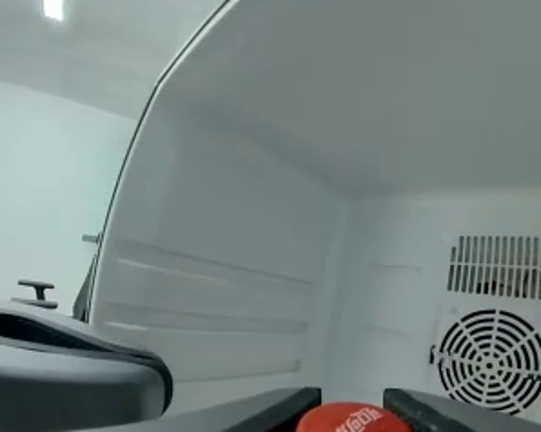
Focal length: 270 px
distance from camera to point 434,73? (Unit: cm) Digits only.
Answer:
11.1
distance from camera to point 227,129? (Unit: cm) Digits only.
Answer:
21.7
distance from camera to point 236,258? (Unit: cm) Digits only.
Answer:
22.6
distance from camera to point 445,336? (Unit: cm) Digits only.
Answer:
16.9
distance from camera to point 126,173? (Unit: cm) Digits only.
Answer:
18.9
